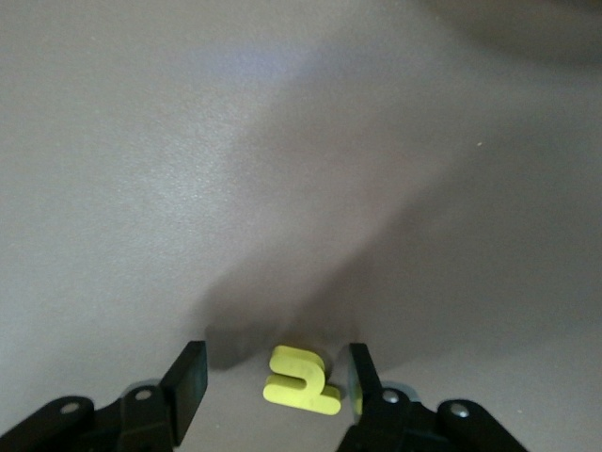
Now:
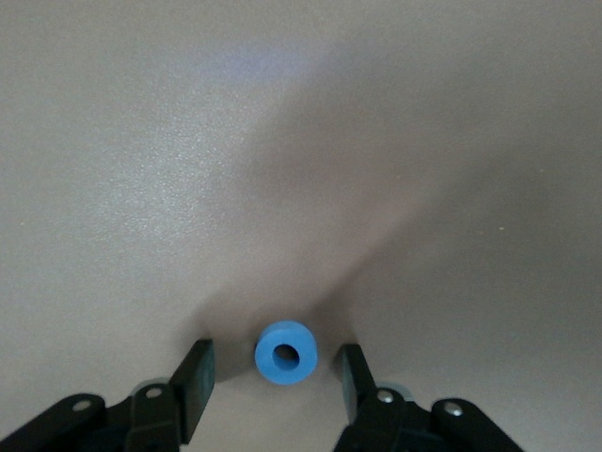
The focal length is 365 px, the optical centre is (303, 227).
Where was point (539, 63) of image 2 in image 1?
[553, 282]
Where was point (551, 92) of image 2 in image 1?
[565, 305]
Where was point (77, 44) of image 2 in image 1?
[144, 266]
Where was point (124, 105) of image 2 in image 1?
[185, 314]
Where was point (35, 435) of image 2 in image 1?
on the gripper
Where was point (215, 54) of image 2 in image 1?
[263, 275]
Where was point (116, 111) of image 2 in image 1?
[177, 318]
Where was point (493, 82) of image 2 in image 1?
[511, 297]
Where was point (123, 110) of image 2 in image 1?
[184, 317]
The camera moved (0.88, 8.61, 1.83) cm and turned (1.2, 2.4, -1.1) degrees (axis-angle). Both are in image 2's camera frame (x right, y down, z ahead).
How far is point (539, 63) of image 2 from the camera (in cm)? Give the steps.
In image 1: (553, 282)
Lens distortion: small
With the camera's turn undone = (553, 282) rotated by (-1.2, -2.4, 1.1) degrees = (531, 293)
Shift in y = 293 - 63 = 230 px
Pixels from centre = 293 - 227 = 66 px
Depth = (focal length * move down - pixels from centre * move ahead) / shift = (365 * 8.61 - 66 * 1.83) / 230 = (3142.65 - 120.78) / 230 = 3021.87 / 230 = 13.1 cm
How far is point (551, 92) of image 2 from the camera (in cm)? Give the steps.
In image 1: (565, 305)
Lens distortion: small
With the camera's turn undone = (565, 305) rotated by (-1.2, -2.4, 1.1) degrees = (542, 315)
Shift in y = 315 - 92 = 223 px
Pixels from centre = 315 - 227 = 88 px
Depth = (focal length * move down - pixels from centre * move ahead) / shift = (365 * 8.61 - 88 * 1.83) / 223 = (3142.65 - 161.04) / 223 = 2981.61 / 223 = 13.4 cm
